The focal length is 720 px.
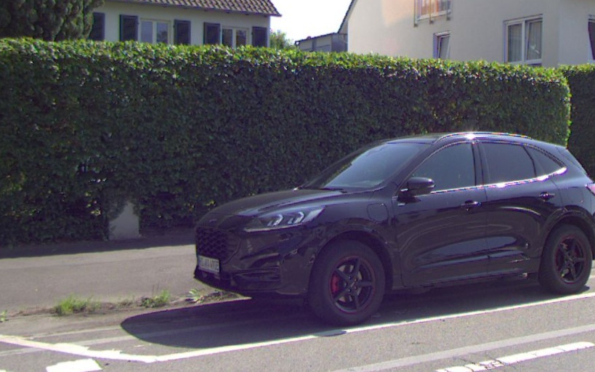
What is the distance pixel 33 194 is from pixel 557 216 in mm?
6721

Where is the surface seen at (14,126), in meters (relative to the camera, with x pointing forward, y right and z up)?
(9.41, -3.69, 0.76)

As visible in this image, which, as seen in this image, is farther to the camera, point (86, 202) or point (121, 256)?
point (86, 202)

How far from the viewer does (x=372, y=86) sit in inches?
466

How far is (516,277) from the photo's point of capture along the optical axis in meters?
8.02

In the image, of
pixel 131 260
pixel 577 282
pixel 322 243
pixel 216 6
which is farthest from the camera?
pixel 216 6

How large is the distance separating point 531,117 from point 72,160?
849cm

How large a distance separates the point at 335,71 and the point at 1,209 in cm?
535

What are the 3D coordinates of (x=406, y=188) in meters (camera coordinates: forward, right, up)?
(6.45, 0.99, -0.02)

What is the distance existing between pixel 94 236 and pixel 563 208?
619 cm

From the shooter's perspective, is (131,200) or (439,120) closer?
(131,200)

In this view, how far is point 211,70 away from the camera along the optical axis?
10.7 metres

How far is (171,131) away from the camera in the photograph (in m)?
10.4

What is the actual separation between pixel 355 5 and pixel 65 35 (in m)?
21.9

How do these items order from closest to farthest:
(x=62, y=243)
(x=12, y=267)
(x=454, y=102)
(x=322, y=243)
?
1. (x=322, y=243)
2. (x=12, y=267)
3. (x=62, y=243)
4. (x=454, y=102)

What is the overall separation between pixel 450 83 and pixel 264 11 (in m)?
14.4

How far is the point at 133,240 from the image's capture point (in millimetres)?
9904

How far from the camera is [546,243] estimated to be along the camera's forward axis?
7304 millimetres

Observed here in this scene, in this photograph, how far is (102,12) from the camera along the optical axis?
908 inches

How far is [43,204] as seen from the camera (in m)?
9.83

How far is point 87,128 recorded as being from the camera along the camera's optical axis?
32.6 ft

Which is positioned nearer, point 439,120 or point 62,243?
point 62,243

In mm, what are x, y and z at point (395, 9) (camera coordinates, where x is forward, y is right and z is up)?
(28153, 3913, 6796)
